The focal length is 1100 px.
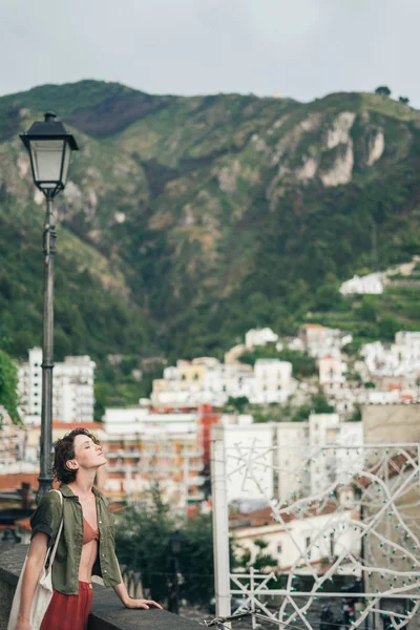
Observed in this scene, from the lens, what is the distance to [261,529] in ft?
110

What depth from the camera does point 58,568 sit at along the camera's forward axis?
3146 millimetres

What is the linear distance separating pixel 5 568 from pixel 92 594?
699 mm

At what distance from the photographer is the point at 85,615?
321 cm

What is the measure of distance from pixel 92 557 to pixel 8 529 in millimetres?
9552

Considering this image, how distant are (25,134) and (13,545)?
235 centimetres

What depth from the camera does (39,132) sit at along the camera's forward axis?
19.6 feet

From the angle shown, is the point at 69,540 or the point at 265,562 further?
the point at 265,562

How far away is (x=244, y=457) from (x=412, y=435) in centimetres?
597

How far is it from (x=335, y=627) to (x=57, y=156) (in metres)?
13.3

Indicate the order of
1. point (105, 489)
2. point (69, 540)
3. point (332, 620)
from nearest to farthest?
point (69, 540) < point (332, 620) < point (105, 489)

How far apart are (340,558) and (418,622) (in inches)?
160

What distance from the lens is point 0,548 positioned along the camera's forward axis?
15.4 ft

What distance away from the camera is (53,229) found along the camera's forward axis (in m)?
5.98

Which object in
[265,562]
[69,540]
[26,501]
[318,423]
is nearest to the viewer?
[69,540]

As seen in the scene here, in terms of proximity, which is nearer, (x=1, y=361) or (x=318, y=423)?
(x=1, y=361)

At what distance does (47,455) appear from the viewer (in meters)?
5.44

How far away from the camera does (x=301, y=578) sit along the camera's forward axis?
911 inches

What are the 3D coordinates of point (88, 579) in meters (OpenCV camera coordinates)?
(-0.36, 0.77, 3.22)

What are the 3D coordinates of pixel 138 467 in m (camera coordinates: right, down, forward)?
(-4.94, 10.49, 75.38)

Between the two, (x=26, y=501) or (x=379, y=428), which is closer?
(x=379, y=428)

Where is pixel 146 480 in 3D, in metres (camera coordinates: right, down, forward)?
(-4.02, 10.46, 69.44)

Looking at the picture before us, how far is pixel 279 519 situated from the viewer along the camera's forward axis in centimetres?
807
